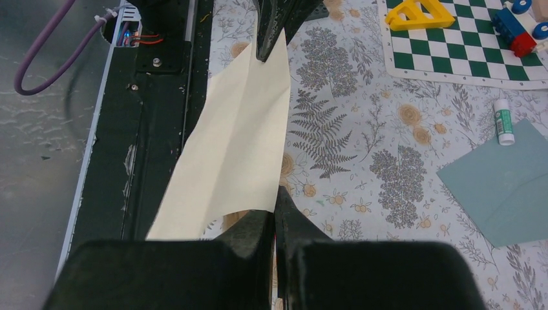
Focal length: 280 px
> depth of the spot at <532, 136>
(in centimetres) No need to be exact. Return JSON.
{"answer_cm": 47}
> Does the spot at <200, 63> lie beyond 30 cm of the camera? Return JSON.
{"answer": true}
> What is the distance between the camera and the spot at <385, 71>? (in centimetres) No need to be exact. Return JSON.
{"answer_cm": 49}
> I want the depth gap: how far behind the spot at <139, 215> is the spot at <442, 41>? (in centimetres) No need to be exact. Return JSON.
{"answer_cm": 17}
